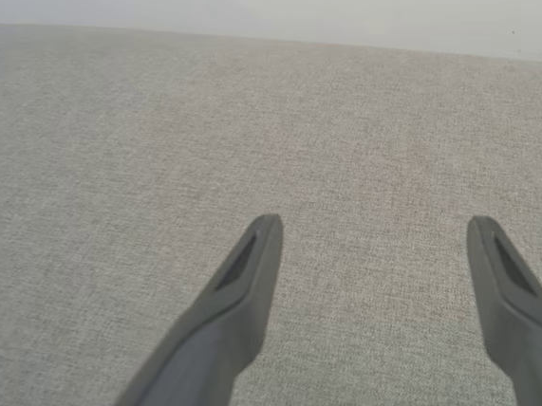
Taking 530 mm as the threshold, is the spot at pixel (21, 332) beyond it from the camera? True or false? false
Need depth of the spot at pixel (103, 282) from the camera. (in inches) Approximately 9.0 in.
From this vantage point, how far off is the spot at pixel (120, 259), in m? I'd estimate 0.236 m.
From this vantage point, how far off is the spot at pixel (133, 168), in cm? Approximately 28.3 cm.
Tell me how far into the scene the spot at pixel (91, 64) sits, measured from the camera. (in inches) It's roughly 15.9 in from the lens.
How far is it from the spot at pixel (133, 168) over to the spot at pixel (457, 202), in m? Around 0.180 m.
